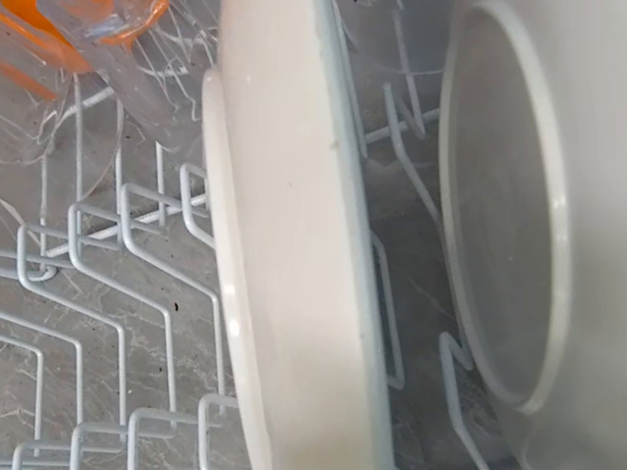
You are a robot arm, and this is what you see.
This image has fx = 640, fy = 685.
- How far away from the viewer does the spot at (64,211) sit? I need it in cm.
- 37.4 centimetres
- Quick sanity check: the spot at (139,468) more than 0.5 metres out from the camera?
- no
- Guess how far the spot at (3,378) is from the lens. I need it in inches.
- 13.8 inches
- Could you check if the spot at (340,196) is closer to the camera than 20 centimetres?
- yes
